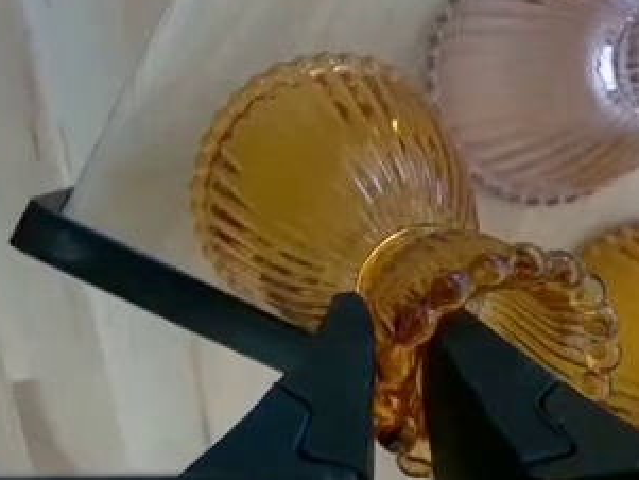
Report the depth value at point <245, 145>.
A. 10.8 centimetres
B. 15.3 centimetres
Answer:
B. 15.3 centimetres
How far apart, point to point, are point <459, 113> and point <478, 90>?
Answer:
0.7 centimetres
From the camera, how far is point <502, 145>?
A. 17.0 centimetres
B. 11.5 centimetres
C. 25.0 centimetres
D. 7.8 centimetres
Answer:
A. 17.0 centimetres
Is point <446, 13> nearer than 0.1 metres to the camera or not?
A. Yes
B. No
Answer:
B. No
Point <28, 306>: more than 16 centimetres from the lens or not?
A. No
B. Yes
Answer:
B. Yes
